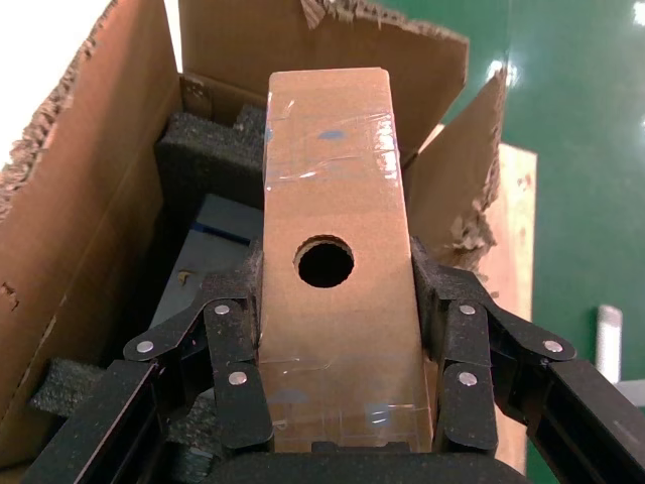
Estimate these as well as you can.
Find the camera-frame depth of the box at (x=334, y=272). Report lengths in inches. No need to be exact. 6 in, roughly.
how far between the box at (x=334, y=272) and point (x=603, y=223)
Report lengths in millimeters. Looks like 1578 mm.
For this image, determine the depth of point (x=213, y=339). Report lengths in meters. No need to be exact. That's 0.10 m.
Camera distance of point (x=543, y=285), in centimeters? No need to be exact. It's roughly 132 cm from the lens.
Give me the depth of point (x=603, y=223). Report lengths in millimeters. Roughly 1451 mm from the viewpoint.
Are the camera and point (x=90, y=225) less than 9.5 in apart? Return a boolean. false
